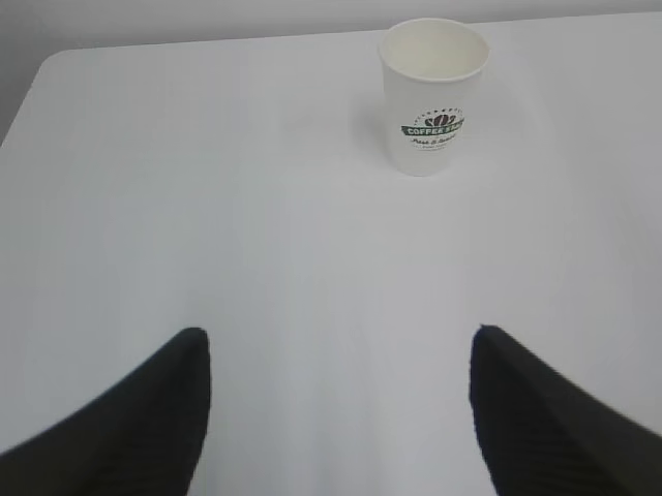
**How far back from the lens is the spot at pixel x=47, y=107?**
About 0.557m from the camera.

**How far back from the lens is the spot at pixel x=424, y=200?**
About 0.459m from the camera.

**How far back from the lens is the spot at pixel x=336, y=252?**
About 0.425m from the camera.

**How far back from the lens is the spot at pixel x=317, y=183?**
About 0.477m from the camera.

